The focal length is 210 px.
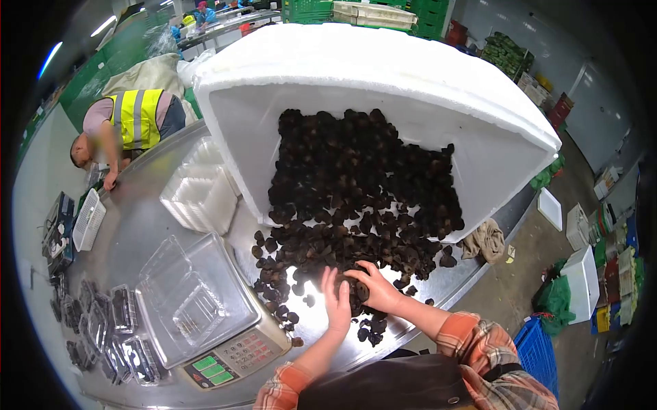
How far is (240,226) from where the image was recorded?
58.9cm

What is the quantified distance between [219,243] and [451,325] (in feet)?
1.700

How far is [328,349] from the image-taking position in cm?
35.9

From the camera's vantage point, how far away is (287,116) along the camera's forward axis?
21.31 inches

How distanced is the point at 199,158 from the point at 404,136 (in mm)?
639

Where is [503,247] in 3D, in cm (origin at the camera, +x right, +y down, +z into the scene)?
(54.9, 12.6, 50.6)

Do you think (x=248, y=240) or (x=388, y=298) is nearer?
(x=388, y=298)

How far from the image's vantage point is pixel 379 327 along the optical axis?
449mm

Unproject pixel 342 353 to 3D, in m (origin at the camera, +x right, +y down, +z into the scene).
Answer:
(0.022, 0.361, 0.432)

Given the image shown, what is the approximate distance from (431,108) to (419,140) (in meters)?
0.129

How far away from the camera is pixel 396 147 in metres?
0.607

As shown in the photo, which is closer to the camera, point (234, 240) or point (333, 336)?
point (333, 336)

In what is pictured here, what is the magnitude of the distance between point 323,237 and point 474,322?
1.294 feet

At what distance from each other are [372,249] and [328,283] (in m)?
0.149

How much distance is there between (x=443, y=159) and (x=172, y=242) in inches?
31.83

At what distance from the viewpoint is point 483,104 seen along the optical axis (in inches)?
7.28

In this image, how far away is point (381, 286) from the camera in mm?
412

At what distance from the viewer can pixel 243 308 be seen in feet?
1.242

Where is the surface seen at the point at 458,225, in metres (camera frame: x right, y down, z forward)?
(0.342, 0.046, 0.498)

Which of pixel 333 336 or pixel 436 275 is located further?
pixel 436 275

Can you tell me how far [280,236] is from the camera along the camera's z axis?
540 millimetres
